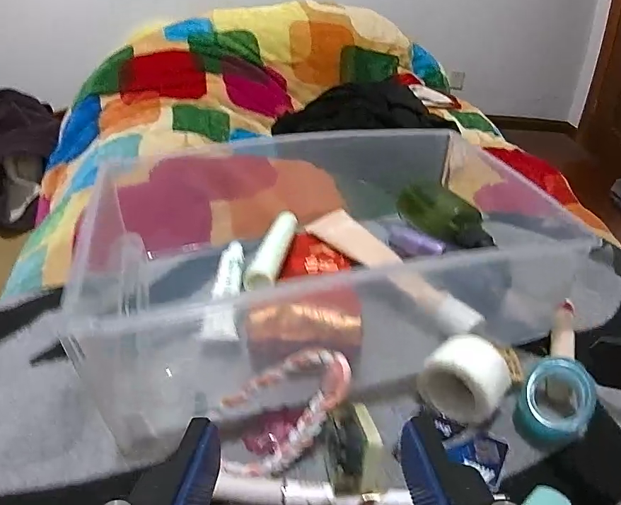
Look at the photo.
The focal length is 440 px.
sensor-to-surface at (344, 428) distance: 6.1 inches
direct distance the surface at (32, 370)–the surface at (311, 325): 6.1 inches
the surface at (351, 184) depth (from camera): 12.4 inches
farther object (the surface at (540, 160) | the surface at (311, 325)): the surface at (540, 160)
